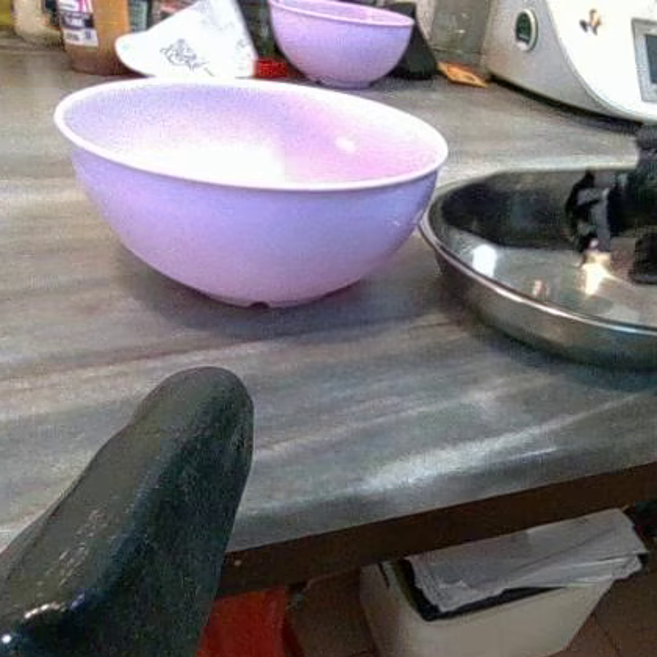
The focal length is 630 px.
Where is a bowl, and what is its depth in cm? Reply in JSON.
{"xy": [238, 160], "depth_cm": 30.2}
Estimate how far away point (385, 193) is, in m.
0.210
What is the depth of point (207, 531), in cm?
7.9
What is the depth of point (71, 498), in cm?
6.3
